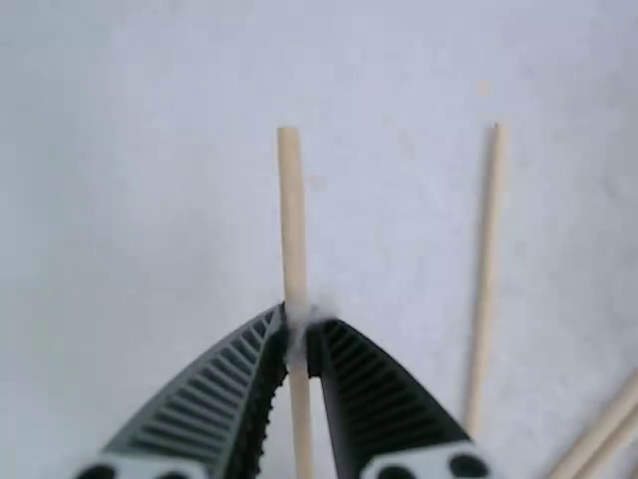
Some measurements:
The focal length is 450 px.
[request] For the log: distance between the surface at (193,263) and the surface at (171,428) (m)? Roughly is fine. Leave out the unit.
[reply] 0.14
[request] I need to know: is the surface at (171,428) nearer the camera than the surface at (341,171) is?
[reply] Yes
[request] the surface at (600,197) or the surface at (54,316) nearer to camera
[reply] surface at (600,197)
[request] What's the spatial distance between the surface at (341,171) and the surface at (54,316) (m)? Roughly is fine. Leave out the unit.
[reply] 0.17
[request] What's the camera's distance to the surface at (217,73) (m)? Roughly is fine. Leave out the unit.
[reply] 0.20
